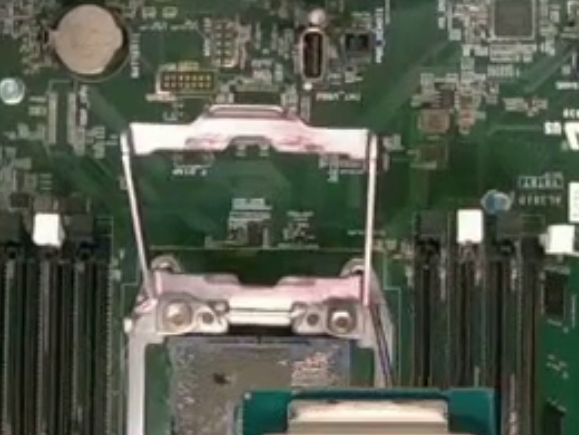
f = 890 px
Work out how far the spot at <261, 313> is from the cpu cover at <306, 141>. Answer: 5.0 cm
the depth at the cpu cover at <306, 141>? Answer: 25.4 cm
What's the range from the camera to the spot at <116, 288>? Answer: 25.7 cm
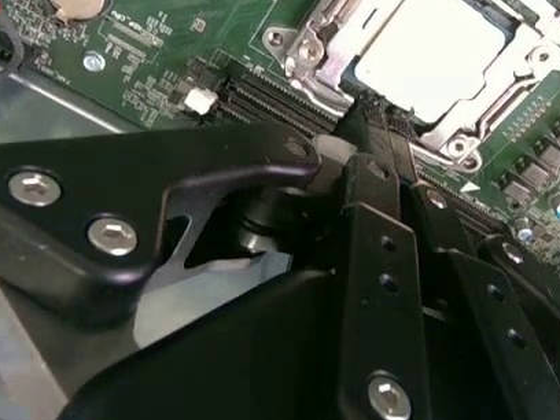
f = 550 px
Work out how far the spot at <66, 287> is from the grey metal cpu cover at <525, 63>. Answer: 17.5 cm
the depth at the spot at <456, 262>? Answer: 9.6 cm
What's the range from the camera to the grey metal cpu cover at <525, 63>? Answer: 18.7 cm
